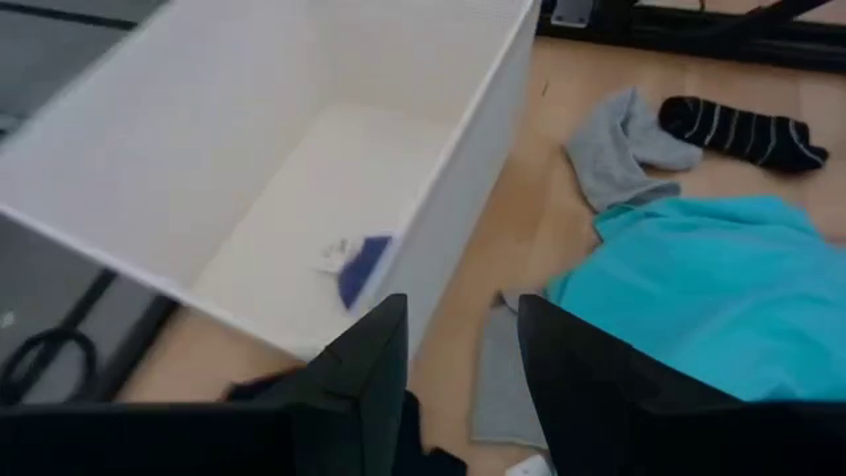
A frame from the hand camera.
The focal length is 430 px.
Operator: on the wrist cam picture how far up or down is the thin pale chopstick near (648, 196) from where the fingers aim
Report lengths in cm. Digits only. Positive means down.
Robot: Not visible
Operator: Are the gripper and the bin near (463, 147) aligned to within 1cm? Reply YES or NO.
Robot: NO
